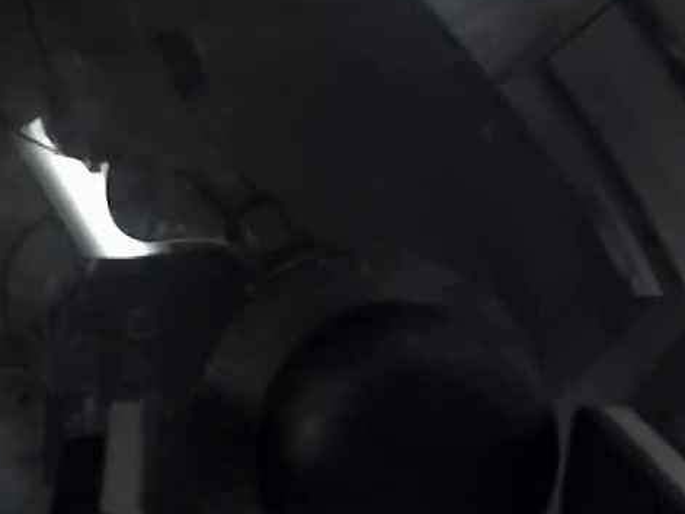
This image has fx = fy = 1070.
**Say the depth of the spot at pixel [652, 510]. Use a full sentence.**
The camera is separated from the spot at pixel [652, 510] by 150 mm.

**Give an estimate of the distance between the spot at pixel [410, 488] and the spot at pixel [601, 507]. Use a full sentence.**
Measured point to point, the spot at pixel [410, 488] and the spot at pixel [601, 507] are 29 mm apart.

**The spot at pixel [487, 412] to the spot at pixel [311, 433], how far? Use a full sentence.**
A straight line from the spot at pixel [487, 412] to the spot at pixel [311, 433] would be 27 mm long.

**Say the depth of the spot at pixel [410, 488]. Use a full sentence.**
The camera is separated from the spot at pixel [410, 488] by 159 mm.

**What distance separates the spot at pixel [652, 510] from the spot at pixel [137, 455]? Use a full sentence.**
Measured point to point, the spot at pixel [652, 510] and the spot at pixel [137, 455] are 70 mm apart.

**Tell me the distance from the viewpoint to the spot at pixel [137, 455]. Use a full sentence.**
In camera coordinates, the spot at pixel [137, 455] has a depth of 140 mm.

